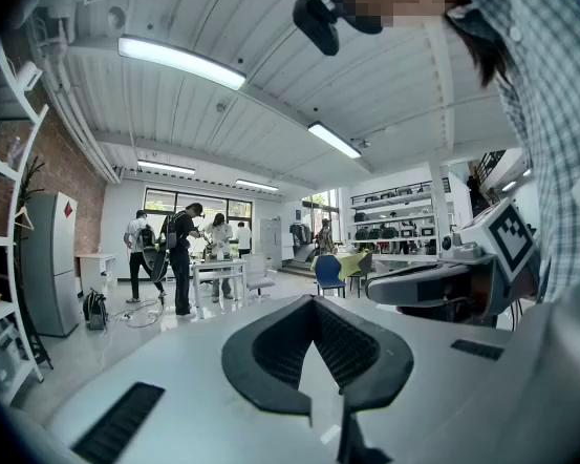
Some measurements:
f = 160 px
- Where along the depth axis is the spot at pixel (326, 113), counting from the camera?
1) 190 cm
2) 350 cm
- 1)
- is the camera less than 130 cm away from the spot at pixel (190, 303)
1) Yes
2) No
- 2)
- What's the z-distance of the spot at pixel (307, 75) from the camera?
1) 130 cm
2) 30 cm
3) 62 cm
4) 271 cm
- 1)
- Which is nearest the camera out of the spot at pixel (391, 287) and the spot at pixel (237, 134)?
1) the spot at pixel (391, 287)
2) the spot at pixel (237, 134)
- 1)
- Report the depth value at the spot at pixel (272, 235).
1) 233 cm
2) 356 cm
3) 543 cm
- 3)
- How far are the spot at pixel (307, 75) and the spot at pixel (272, 235) from each other?
1) 143 cm
2) 256 cm
3) 80 cm
4) 460 cm
- 4)
- Compute the depth of the spot at pixel (302, 134) in camera coordinates.
1) 122 cm
2) 241 cm
- 2)
